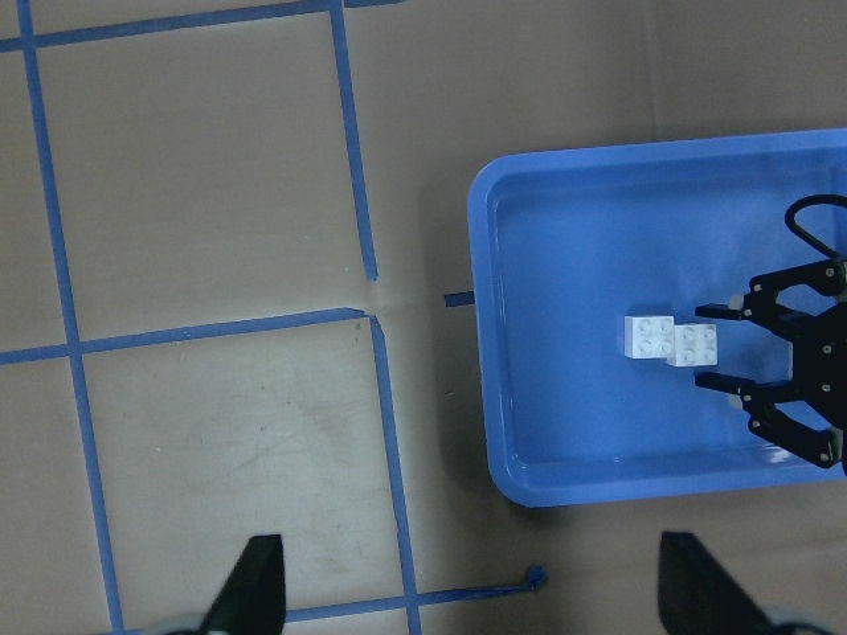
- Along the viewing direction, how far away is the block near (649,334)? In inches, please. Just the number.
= 18.5
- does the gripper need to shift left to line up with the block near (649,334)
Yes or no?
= No.
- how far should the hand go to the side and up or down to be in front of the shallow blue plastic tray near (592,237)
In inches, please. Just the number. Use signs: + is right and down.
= 4.6, -3.4
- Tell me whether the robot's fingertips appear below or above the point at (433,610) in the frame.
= Above.
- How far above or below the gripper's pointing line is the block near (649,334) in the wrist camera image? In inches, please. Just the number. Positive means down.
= -0.4
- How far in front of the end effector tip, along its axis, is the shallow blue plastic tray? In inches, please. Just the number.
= 13.3
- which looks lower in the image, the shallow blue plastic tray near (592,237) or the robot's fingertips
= The robot's fingertips.
